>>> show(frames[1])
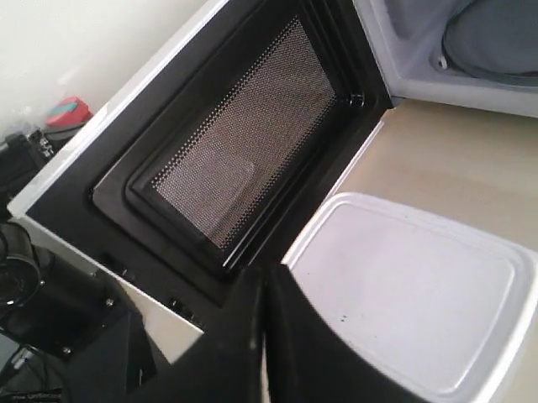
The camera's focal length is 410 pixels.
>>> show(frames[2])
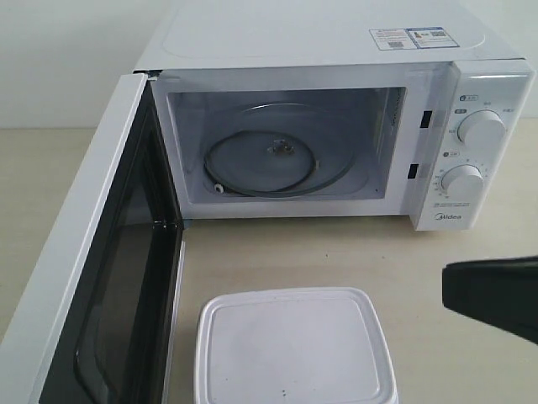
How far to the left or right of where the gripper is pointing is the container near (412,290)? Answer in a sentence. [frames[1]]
The arm's lateral step to align the jaws with the container near (412,290) is 13.5 cm to the right.

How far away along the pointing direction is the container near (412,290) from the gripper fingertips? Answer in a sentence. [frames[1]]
In the gripper's forward direction, the gap from the tips to the container near (412,290) measures 22.0 cm.

